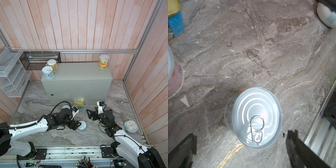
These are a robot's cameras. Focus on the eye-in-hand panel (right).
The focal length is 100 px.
distance from fingertips to the marble at (255, 31) (inches)? 8.7 inches
distance from fingertips to the silver-top can at (255, 117) (inches)? 2.0 inches
